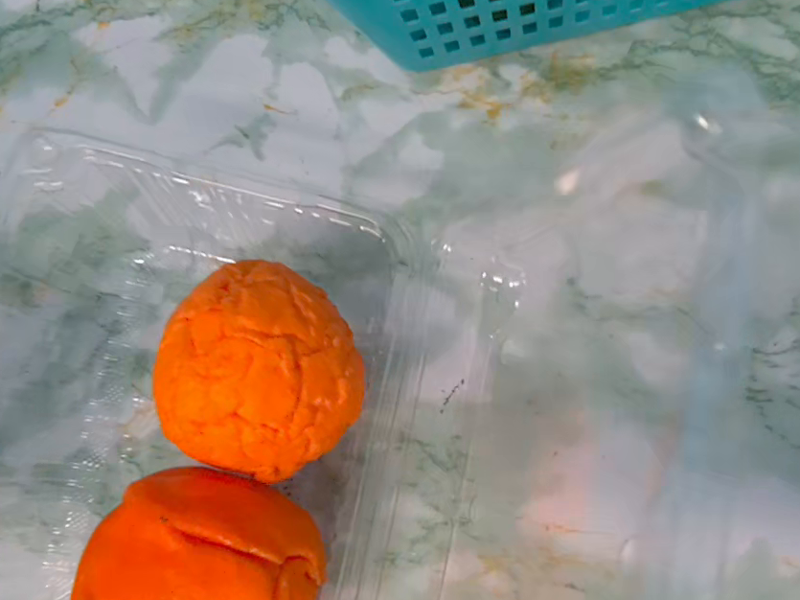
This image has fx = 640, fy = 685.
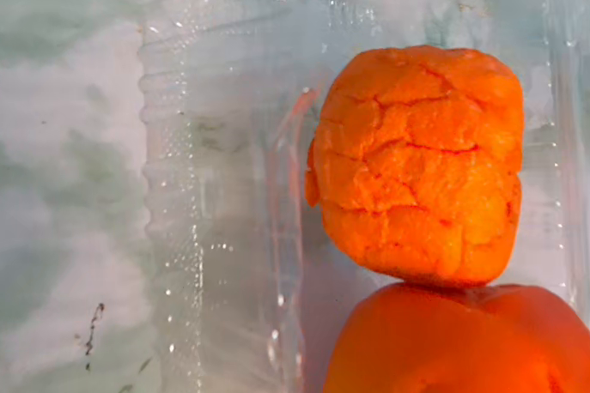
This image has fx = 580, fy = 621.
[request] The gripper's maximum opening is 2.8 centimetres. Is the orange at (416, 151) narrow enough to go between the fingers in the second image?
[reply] No
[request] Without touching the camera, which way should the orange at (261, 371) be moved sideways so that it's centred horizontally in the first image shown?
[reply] Right
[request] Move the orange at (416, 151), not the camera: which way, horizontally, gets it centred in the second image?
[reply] Left
